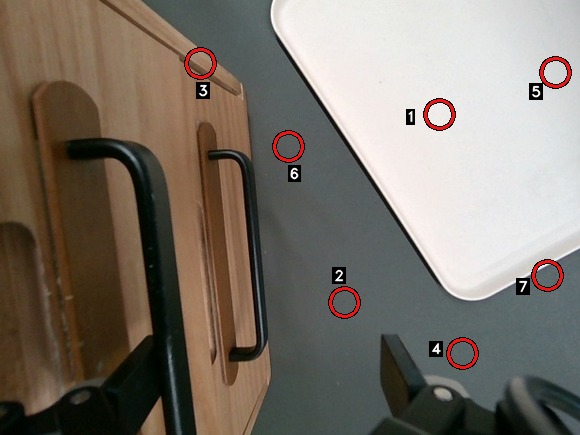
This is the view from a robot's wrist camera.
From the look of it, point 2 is 0.41 meters from the camera.
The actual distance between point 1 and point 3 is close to 0.23 meters.
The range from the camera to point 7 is 0.37 meters.
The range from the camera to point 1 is 0.36 meters.
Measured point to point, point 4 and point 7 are 0.12 meters apart.
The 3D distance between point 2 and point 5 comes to 0.31 meters.
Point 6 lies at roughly 0.39 meters from the camera.
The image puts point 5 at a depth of 0.34 meters.
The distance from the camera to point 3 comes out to 0.28 meters.
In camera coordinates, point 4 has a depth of 0.39 meters.
